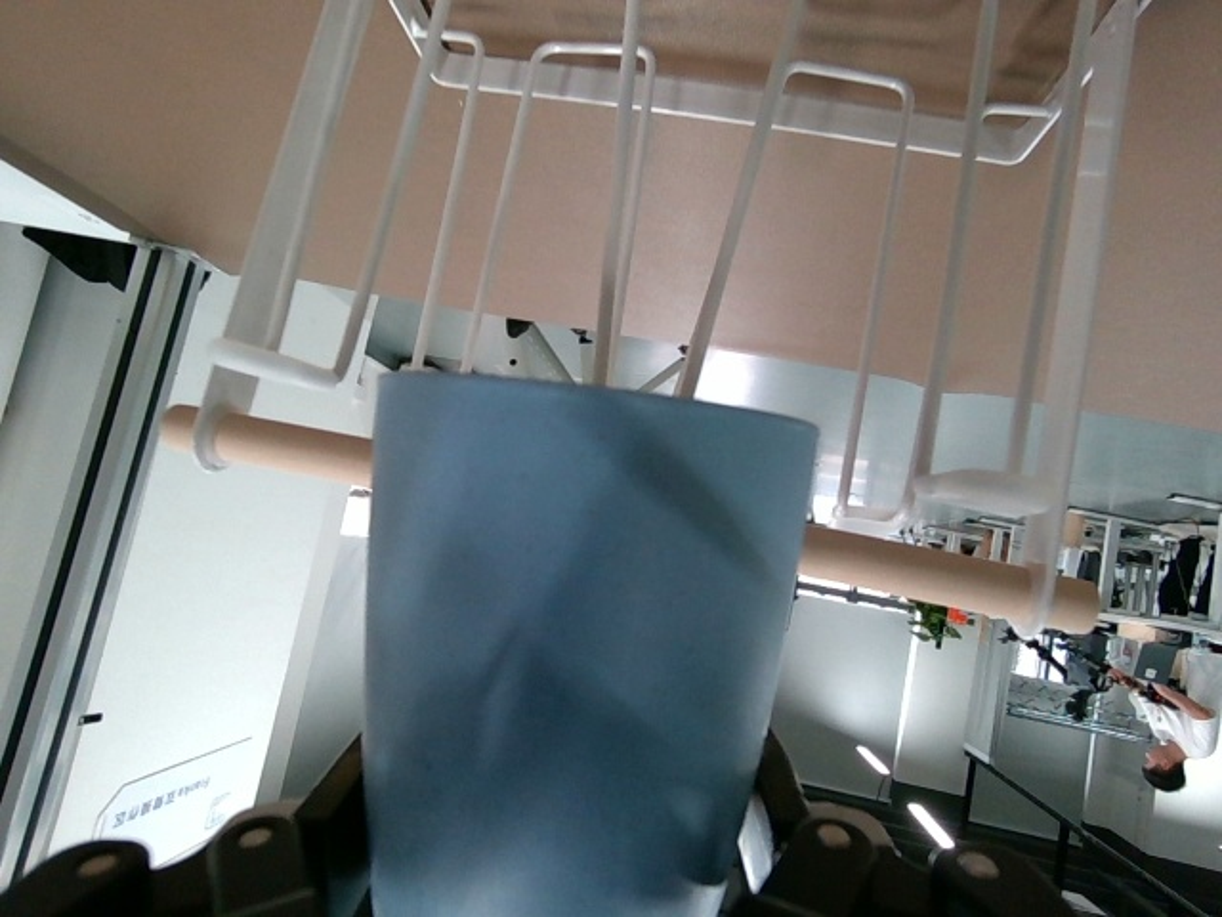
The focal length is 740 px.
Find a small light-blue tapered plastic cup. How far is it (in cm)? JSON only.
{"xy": [583, 549], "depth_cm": 9.3}
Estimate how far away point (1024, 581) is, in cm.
18.0
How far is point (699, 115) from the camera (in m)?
0.279
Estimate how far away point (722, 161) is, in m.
0.326
